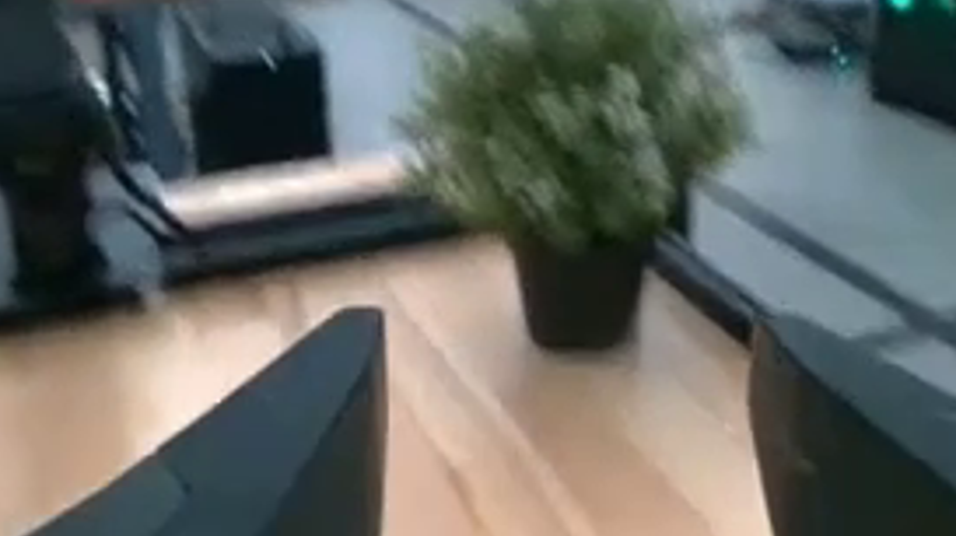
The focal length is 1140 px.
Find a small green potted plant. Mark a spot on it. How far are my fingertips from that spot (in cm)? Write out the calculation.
Where the fingertips would meet: at (549, 383), depth ≈ 10.9 cm
Small green potted plant: at (579, 110), depth ≈ 56.5 cm
Forward = object depth - fingertip depth = 56.5 - 10.9 = 45.6 cm
Right of the fingertips ≈ 5.9 cm
Down from the fingertips ≈ -5.8 cm
Distance = sqrt(forward^2 + right^2 + down^2) = sqrt(45.6^2 + 5.9^2 + (-5.8)^2) = 46.3 cm
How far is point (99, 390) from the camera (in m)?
0.64
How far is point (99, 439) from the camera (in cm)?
59.1
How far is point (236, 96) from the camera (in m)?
2.43
